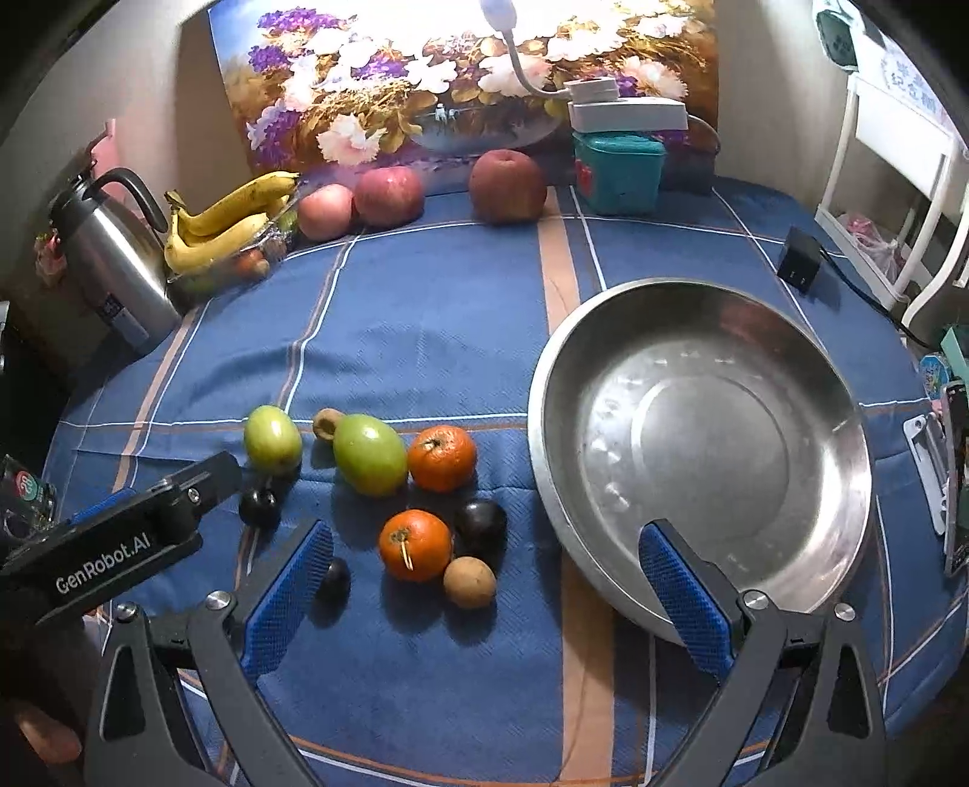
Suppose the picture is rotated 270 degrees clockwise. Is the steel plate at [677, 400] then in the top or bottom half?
top

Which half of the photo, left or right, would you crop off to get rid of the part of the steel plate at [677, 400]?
right

